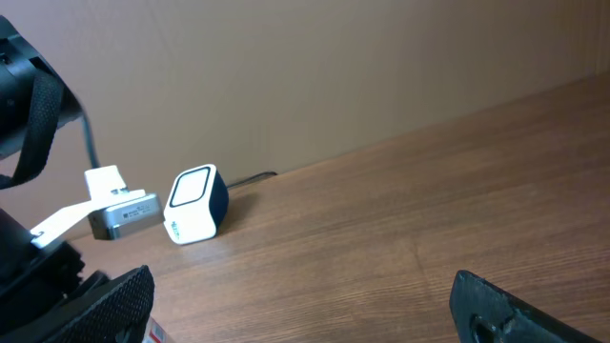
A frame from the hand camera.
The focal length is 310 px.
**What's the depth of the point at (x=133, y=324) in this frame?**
around 85 mm

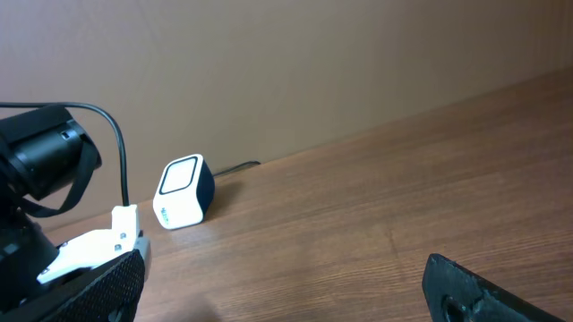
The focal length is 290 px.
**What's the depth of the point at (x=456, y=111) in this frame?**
around 541 mm

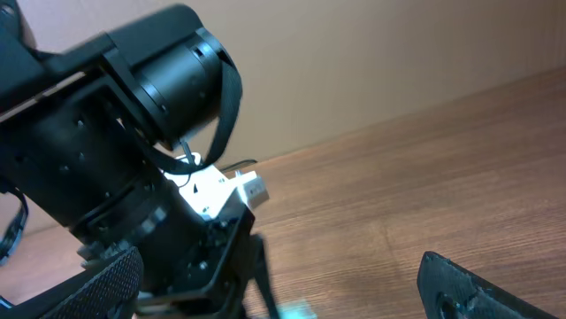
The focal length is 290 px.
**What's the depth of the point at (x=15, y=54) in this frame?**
around 103 mm

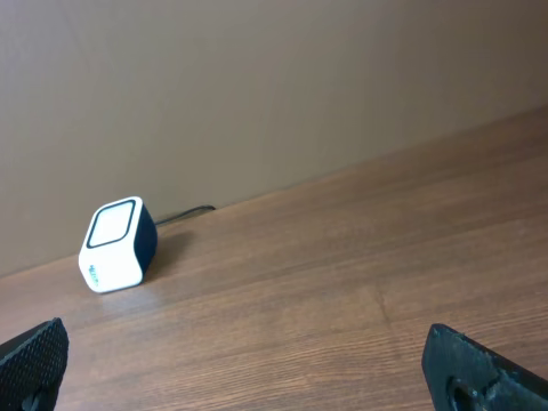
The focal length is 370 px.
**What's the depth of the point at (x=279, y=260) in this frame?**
around 447 mm

